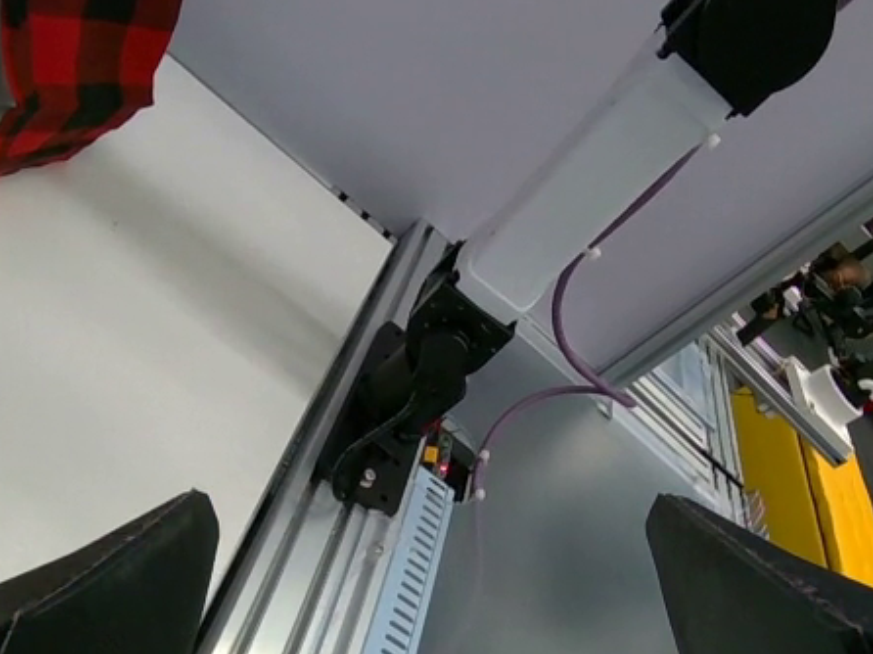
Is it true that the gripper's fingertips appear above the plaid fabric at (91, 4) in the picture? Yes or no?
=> No.
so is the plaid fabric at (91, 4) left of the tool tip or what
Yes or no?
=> Yes.
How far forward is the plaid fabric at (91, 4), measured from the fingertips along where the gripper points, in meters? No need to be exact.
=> Roughly 0.37 m.
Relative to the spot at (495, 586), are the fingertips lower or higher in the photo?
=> Higher.
